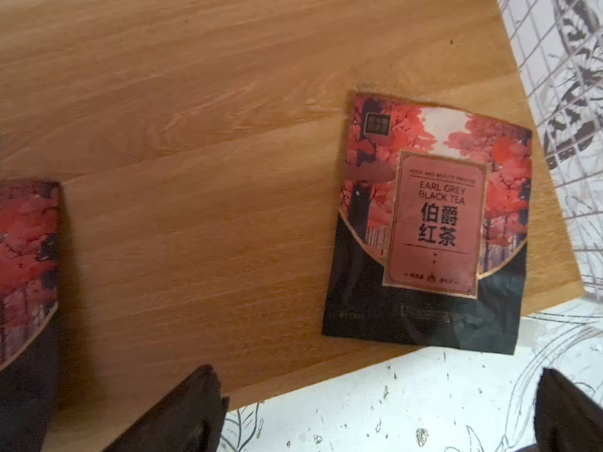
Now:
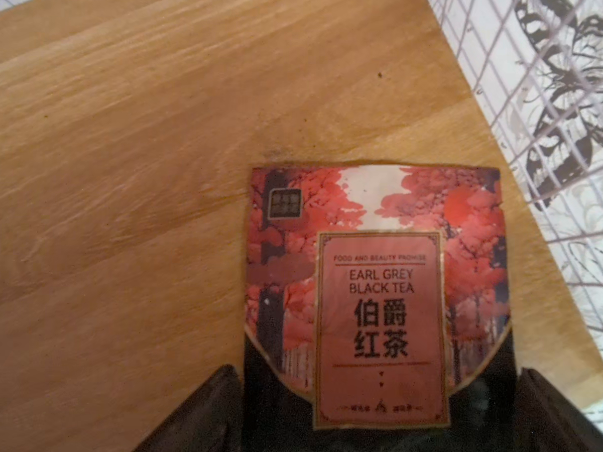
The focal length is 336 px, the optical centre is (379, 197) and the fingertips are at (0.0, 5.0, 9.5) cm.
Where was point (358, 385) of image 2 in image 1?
[418, 260]
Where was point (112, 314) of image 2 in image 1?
[230, 183]
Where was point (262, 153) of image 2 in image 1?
[355, 83]
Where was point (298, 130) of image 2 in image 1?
[384, 71]
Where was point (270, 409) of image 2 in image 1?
[353, 266]
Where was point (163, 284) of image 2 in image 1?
[270, 168]
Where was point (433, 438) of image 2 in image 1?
[464, 304]
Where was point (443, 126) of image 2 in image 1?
[493, 90]
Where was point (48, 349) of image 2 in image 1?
[181, 198]
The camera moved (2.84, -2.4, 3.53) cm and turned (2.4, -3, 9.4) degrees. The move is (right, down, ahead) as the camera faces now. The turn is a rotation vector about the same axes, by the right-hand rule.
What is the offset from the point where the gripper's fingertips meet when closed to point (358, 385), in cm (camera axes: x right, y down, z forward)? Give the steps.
Same point in image 1: (418, 260)
Lens distortion: small
Without the rotation = (418, 260) rotated by (-2.4, 3, -9.4) degrees = (447, 266)
Disparity in y = 266 - 385 = -119 px
Pixels from centre = 266 - 197 = 69 px
Depth = (focal length · move down - pixels from centre · move ahead) / disparity = (336 · (-2.4) - 69 · 3.53) / (-119) = (-806.4 - 243.57) / (-119) = -1049.97 / (-119) = 8.8 cm
Right of the camera ≈ -0.5 cm
Down from the camera ≈ 4.6 cm
Offset = (right, down, depth) - fingertips = (-0.5, 4.6, 8.8) - (0.0, 5.0, 9.5) = (-0.5, -0.4, -0.7) cm
Between the fingers? yes
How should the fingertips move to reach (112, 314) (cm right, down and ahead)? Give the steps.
Same point in image 1: (230, 183)
Lens distortion: small
Without the rotation = (230, 183) rotated by (-2.4, 3, -9.4) degrees = (251, 220)
Disparity in x = 251 - 112 = 139 px
Pixels from centre = 251 - 379 = -128 px
Depth = (focal length · move right - pixels from centre · move ahead) / disparity = (336 · 2.84 - (-128) · 3.53) / 139 = (954.24 - (-451.84)) / 139 = 1406.08 / 139 = 10.1 cm
Right of the camera ≈ -8.0 cm
Down from the camera ≈ 3.3 cm
Offset = (right, down, depth) - fingertips = (-8.0, 3.3, 10.1) - (0.0, 5.0, 9.5) = (-8.0, -1.7, 0.6) cm
Between the fingers? no
